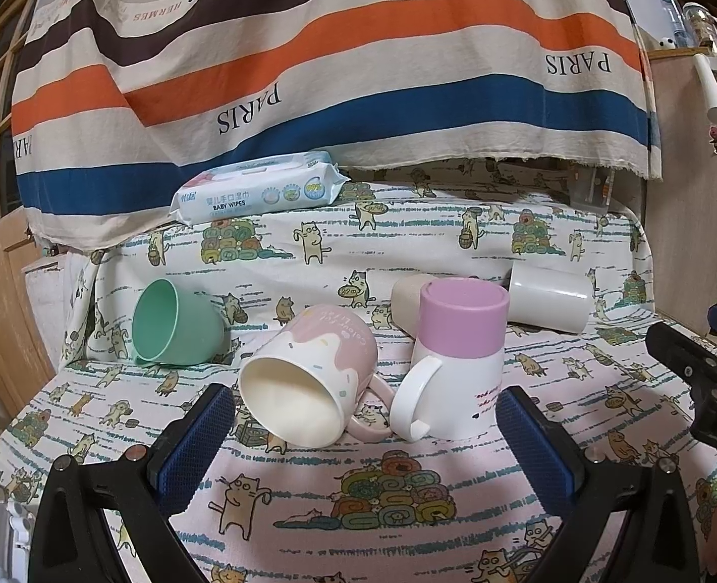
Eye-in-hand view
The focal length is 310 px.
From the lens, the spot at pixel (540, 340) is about 32.9 cm away.
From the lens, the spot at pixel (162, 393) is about 26.4 cm away.
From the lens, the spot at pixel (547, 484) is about 6.1 cm away.
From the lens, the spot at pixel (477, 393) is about 19.5 cm away.
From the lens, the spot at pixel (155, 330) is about 30.6 cm away.
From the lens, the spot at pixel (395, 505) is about 15.8 cm away.
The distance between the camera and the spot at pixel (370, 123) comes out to 36.9 cm.
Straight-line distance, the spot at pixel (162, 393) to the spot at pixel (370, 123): 40.9 cm.
